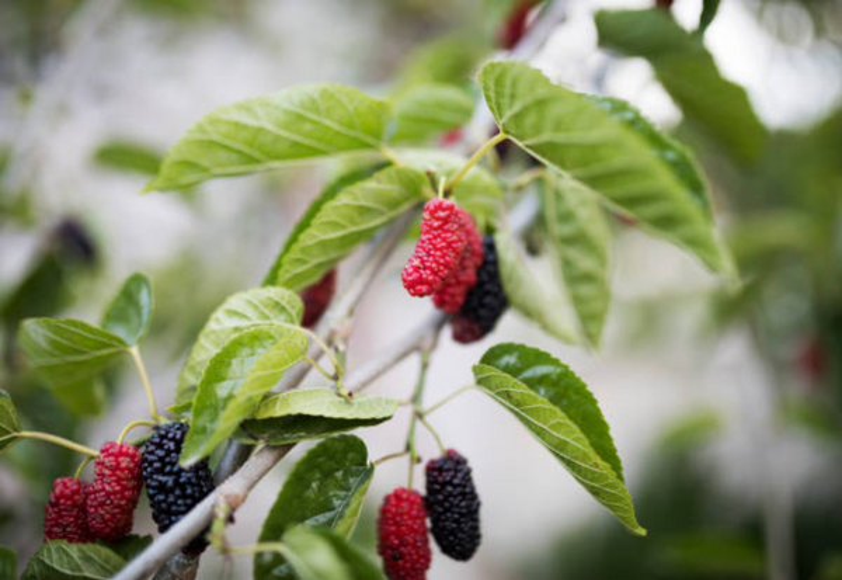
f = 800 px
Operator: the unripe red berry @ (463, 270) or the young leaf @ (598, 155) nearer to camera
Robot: The young leaf.
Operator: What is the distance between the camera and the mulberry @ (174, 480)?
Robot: 15.2cm.
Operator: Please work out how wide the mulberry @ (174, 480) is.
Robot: 1.3cm.
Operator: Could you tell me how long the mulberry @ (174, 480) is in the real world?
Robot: 2.5cm.
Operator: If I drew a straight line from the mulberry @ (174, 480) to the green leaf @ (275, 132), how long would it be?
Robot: 7.7cm.
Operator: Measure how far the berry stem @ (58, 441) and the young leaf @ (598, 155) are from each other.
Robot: 12.2cm.
